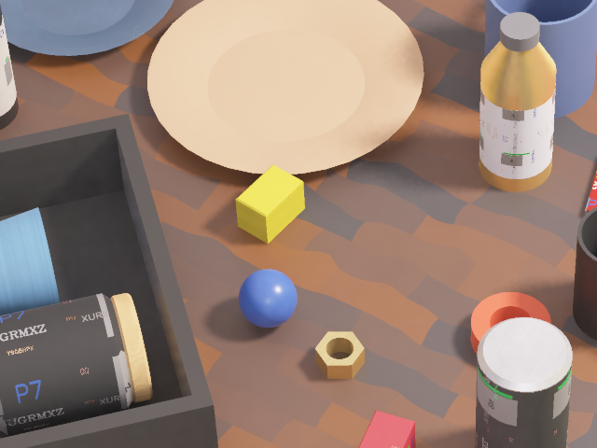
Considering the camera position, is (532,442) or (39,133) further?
(39,133)

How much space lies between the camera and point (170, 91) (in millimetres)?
2059

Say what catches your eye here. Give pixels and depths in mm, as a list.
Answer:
- ball [268, 298]: 1873 mm
- can [522, 385]: 1705 mm

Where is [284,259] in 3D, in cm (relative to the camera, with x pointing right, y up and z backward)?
(-1.1, -2.8, -195.0)

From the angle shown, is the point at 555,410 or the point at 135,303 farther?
the point at 135,303

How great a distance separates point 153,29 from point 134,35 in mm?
31

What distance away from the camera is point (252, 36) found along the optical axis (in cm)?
211.2

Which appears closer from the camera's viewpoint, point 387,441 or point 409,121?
point 387,441

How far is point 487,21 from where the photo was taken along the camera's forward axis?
2007 millimetres

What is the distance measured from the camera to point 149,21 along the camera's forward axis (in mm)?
2115

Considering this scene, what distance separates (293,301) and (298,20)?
330 mm

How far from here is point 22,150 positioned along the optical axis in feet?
6.368

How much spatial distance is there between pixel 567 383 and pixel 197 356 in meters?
0.268

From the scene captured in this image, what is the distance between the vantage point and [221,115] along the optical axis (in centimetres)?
205.2

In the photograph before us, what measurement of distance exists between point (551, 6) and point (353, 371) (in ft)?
1.283

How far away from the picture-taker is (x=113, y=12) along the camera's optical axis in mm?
2140

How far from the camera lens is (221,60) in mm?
2095

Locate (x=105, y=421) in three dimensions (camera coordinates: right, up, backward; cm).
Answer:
(-13.6, -13.9, -175.7)
